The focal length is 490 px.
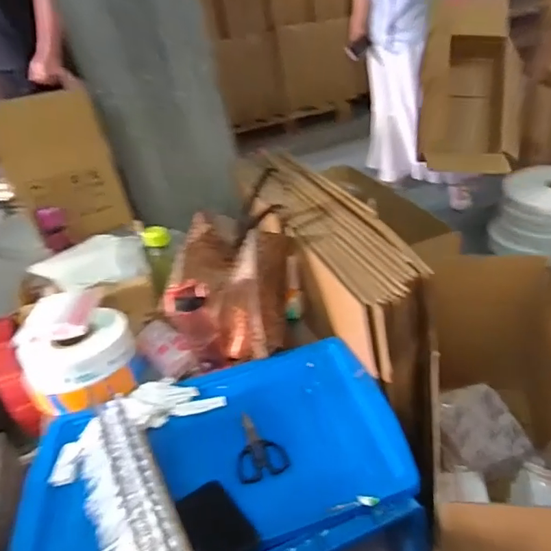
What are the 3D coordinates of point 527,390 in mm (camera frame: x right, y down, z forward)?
(759, 345, 1350)

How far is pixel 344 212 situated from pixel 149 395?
616 mm

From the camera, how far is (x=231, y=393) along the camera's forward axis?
3.294 ft

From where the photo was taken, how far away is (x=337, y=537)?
693 mm

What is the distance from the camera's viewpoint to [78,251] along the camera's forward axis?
50.88 inches

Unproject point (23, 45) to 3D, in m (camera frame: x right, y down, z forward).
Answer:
(-1.009, -0.910, 2.364)

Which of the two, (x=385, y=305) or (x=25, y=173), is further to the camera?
(x=25, y=173)

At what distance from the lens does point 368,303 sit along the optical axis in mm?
853

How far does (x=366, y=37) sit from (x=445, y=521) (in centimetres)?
246.3

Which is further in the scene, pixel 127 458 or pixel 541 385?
pixel 541 385

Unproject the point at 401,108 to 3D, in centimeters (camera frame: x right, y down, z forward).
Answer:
(65.0, -81.9, 256.6)

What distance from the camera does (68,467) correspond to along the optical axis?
892 millimetres

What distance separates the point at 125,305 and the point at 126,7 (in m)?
0.962

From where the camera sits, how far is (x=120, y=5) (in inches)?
66.63

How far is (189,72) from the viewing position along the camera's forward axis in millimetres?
1751

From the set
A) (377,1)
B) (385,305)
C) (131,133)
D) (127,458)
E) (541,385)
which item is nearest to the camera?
(127,458)

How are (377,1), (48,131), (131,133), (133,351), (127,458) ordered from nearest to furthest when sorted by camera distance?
(127,458) < (133,351) < (48,131) < (131,133) < (377,1)

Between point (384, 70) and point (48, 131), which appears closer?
point (48, 131)

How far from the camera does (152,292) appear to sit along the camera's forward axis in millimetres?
1296

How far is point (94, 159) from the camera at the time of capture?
159.2 centimetres

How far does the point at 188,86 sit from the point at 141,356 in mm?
1005

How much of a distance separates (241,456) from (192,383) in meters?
0.243

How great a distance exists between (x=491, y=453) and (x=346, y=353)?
1.510 feet
